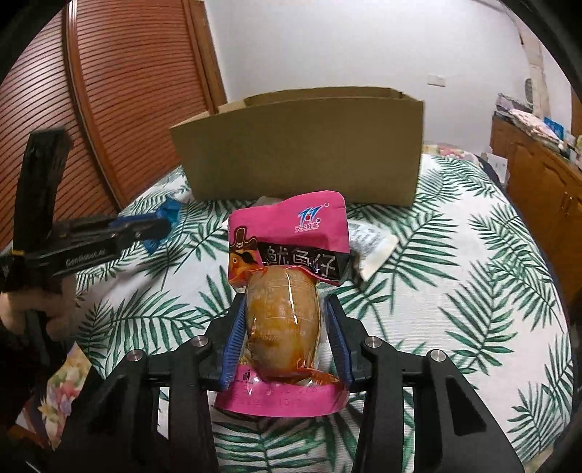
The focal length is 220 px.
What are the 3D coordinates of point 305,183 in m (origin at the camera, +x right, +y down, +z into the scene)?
(0.024, -0.067, 0.253)

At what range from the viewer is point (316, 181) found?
24.7cm

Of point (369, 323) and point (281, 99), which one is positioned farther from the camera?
point (281, 99)

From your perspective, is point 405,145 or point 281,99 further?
point 281,99

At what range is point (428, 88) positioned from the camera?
1250mm

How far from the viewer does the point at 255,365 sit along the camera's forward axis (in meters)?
0.082

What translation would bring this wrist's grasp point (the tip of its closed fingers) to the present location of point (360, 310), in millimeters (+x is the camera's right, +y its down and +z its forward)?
(54, 14, 21)

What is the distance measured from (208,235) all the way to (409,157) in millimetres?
237

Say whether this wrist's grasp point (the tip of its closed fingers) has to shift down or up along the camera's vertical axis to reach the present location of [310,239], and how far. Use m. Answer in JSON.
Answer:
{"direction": "up", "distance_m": 0.037}

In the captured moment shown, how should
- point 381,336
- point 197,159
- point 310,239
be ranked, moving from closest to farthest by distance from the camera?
point 310,239, point 381,336, point 197,159

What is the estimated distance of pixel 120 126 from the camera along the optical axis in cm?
59.5

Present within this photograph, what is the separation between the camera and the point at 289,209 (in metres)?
0.117

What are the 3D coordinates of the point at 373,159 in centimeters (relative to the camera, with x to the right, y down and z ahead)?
(9.2, -8.4, 20.8)

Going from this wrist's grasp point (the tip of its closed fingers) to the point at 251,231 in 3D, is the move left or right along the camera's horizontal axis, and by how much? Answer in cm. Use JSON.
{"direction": "left", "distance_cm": 1.9}

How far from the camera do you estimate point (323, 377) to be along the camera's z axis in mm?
81

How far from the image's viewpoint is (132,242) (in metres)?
0.156

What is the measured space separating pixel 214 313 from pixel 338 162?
19.0 centimetres

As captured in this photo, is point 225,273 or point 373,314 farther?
point 225,273

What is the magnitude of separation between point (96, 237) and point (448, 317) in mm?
266

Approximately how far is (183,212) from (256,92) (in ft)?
6.606

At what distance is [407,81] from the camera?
1.289 meters

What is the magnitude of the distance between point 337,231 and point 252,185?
19.4cm

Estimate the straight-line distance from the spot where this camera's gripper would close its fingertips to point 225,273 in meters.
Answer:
0.092

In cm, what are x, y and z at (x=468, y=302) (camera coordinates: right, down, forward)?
(14.7, 4.9, 12.9)

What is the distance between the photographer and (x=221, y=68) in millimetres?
1656

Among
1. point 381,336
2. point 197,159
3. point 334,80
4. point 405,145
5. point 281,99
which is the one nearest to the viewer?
point 381,336

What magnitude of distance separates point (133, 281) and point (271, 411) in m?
0.221
